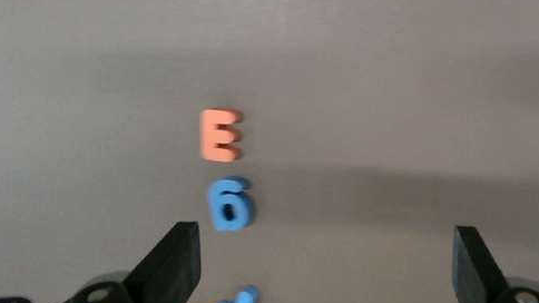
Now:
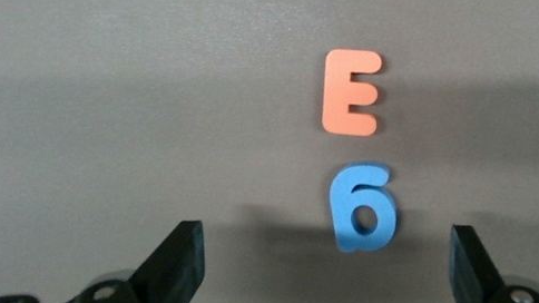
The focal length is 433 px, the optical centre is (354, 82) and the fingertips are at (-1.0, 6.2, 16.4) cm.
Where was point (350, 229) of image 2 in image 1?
[220, 217]
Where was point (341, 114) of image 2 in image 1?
[211, 148]
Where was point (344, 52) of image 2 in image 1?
[211, 112]
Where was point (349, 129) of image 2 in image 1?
[217, 158]
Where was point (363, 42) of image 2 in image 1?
[226, 104]
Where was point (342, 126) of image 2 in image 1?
[212, 156]
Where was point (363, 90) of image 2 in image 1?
[225, 134]
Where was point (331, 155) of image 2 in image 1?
[206, 173]
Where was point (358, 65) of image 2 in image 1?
[221, 119]
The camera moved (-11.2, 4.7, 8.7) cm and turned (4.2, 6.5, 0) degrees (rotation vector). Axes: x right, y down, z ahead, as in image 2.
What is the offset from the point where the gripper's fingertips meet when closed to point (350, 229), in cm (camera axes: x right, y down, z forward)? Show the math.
Match in image 1: (220, 217)
Lens distortion: small
With the camera's turn undone = (220, 217) rotated by (-4.2, -6.5, 0) degrees = (159, 260)
Disparity in x = 159 - 350 = -191 px
Pixels from centre = 159 - 354 = -195 px
Depth = (focal length * move right - pixels from centre * move ahead) / disparity = (433 * (-11.2) - (-195) * 8.7) / (-191) = (-4849.6 - (-1696.5)) / (-191) = -3153.1 / (-191) = 16.5 cm
Right of the camera = (x - centre x) * depth / focal length = (350 - 354) * 16.5 / 433 = -0.2 cm
Down from the camera = (y - centre y) * depth / focal length = (229 - 82) * 16.5 / 433 = 5.6 cm
Offset = (right, down, depth) - fingertips = (-0.2, 5.6, 16.5) - (-1.0, 6.2, 16.4) = (0.8, -0.6, 0.1) cm
Is that point where the fingertips would close? yes
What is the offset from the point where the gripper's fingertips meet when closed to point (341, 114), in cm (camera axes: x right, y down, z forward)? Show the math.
Match in image 1: (211, 148)
Lens distortion: small
With the camera's turn undone = (211, 148) rotated by (-4.2, -6.5, 0) degrees = (152, 185)
Disparity in x = 152 - 341 = -189 px
Pixels from centre = 152 - 354 = -202 px
Depth = (focal length * move right - pixels from centre * move ahead) / disparity = (433 * (-11.2) - (-202) * 8.7) / (-189) = (-4849.6 - (-1757.4)) / (-189) = -3092.2 / (-189) = 16.4 cm
Right of the camera = (x - centre x) * depth / focal length = (341 - 354) * 16.4 / 433 = -0.5 cm
Down from the camera = (y - centre y) * depth / focal length = (114 - 82) * 16.4 / 433 = 1.2 cm
Offset = (right, down, depth) - fingertips = (-0.5, 1.2, 16.4) - (-1.0, 6.2, 16.4) = (0.5, -5.0, 0.0) cm
Is that point where the fingertips would close? no
